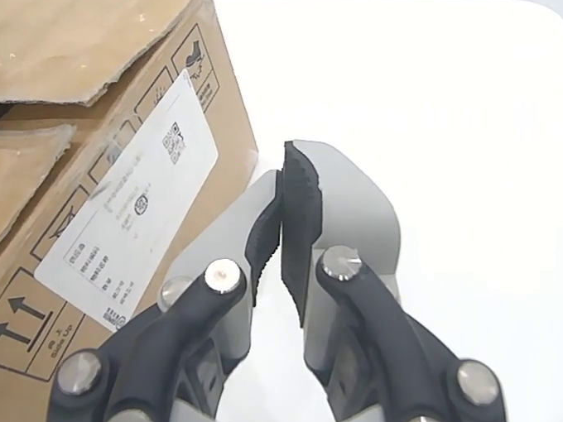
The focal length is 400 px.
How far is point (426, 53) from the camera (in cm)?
40.4
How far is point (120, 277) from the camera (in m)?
0.196
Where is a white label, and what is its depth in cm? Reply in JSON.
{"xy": [136, 215], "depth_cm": 20.1}
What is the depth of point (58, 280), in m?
0.161
